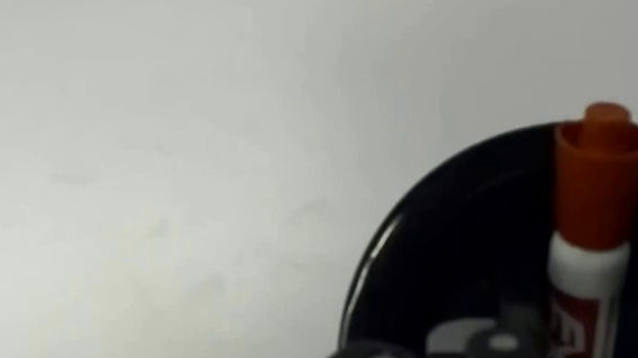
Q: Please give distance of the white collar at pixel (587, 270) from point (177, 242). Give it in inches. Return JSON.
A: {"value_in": 5.8}
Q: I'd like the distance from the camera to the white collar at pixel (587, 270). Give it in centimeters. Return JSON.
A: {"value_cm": 16.4}
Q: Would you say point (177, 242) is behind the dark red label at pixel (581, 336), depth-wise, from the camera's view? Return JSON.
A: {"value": true}
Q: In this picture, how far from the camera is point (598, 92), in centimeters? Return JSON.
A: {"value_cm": 26.9}
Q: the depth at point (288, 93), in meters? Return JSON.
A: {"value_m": 0.282}
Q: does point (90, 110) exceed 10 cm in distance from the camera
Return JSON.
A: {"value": true}
